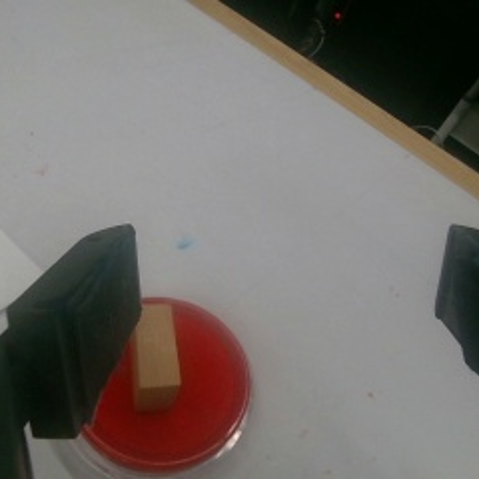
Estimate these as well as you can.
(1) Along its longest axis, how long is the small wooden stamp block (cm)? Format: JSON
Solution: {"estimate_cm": 4.2}
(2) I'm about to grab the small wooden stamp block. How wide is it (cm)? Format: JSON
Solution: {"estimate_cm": 1.8}
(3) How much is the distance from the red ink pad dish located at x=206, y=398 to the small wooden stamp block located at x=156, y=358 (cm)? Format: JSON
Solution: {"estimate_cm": 3.4}
